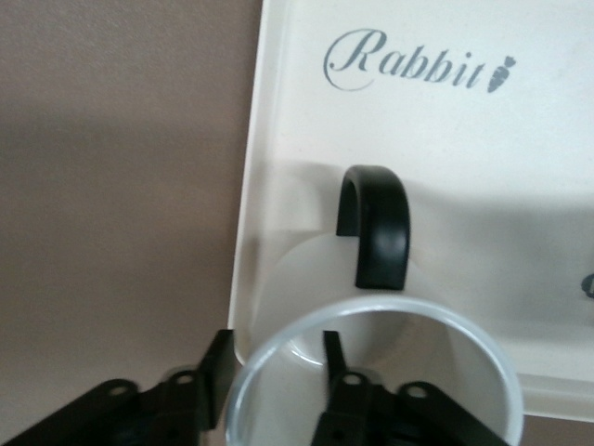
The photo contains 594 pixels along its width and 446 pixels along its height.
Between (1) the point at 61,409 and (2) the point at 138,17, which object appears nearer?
(1) the point at 61,409

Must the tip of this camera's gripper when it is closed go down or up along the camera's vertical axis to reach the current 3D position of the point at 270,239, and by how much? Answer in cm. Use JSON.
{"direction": "up", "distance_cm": 5.6}

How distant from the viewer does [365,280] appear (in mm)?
112

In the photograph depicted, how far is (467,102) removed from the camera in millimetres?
169

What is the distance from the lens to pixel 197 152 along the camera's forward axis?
0.176 m

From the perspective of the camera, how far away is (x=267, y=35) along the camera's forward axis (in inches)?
6.13

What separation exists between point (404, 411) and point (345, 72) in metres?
0.138

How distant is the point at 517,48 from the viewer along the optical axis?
0.534ft

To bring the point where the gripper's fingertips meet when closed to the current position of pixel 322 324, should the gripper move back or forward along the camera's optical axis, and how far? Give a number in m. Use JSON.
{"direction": "forward", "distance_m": 0.030}

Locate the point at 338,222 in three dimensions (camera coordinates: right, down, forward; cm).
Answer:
(1.8, -0.2, 17.2)

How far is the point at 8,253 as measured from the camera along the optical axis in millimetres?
189

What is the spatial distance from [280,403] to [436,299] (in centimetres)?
9.1

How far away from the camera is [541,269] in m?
0.193

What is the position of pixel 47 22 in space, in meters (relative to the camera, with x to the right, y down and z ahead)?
(-0.113, -0.091, 0.160)

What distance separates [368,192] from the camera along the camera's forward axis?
0.115 meters

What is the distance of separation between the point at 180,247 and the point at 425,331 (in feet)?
0.445

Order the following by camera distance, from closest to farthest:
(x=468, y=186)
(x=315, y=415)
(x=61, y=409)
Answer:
(x=61, y=409) < (x=315, y=415) < (x=468, y=186)

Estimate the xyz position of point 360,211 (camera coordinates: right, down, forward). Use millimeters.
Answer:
(19, -5, 115)

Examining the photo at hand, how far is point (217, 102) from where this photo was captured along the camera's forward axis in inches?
6.70

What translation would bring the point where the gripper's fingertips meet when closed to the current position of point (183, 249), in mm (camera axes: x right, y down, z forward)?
(-51, -50, 25)

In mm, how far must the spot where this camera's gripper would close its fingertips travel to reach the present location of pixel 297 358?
31

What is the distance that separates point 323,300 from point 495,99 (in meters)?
0.132

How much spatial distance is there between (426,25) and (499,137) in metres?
0.063

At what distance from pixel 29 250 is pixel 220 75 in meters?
0.136

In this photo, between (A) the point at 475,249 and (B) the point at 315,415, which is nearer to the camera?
(B) the point at 315,415

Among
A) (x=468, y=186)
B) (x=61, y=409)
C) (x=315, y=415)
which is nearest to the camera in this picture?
(x=61, y=409)

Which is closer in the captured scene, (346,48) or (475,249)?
(346,48)
